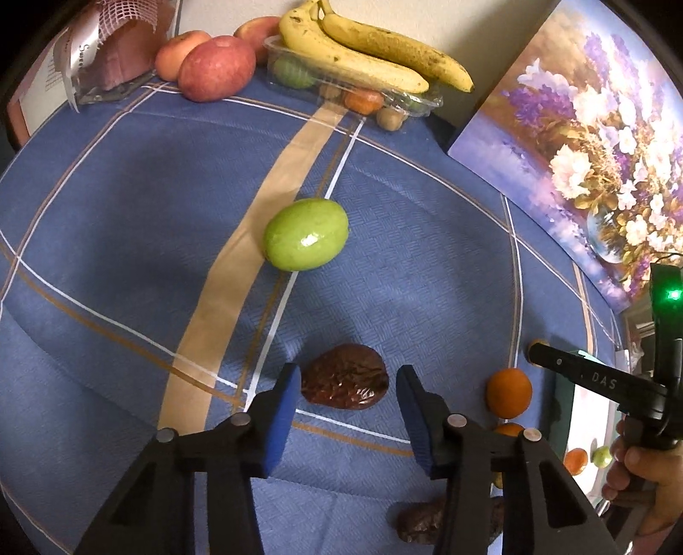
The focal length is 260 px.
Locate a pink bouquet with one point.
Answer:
(107, 51)

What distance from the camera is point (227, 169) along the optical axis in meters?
0.157

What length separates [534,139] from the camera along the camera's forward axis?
200mm

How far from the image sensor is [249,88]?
0.632ft

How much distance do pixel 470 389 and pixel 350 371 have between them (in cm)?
10.7

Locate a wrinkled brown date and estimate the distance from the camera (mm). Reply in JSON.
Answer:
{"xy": [344, 382], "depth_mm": 120}

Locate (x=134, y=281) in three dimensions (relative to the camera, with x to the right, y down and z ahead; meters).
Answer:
(-0.123, -0.011, 0.117)

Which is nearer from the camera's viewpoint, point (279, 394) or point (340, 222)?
point (279, 394)

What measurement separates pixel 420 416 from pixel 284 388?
52 millimetres

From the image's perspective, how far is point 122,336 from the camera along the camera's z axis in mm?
107

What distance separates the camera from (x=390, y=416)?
5.75 inches

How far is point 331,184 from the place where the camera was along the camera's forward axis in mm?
180

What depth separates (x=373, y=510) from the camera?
0.124m

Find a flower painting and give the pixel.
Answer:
[598, 150]

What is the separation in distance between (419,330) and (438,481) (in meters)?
0.111

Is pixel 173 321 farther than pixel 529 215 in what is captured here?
No

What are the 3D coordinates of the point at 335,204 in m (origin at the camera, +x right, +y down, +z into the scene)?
(-0.005, -0.055, 0.142)

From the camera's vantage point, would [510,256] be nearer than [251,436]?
No

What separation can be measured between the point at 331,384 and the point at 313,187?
0.436 feet

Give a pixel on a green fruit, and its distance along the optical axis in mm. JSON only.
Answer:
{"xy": [305, 234], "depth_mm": 130}

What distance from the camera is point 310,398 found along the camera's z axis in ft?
0.404
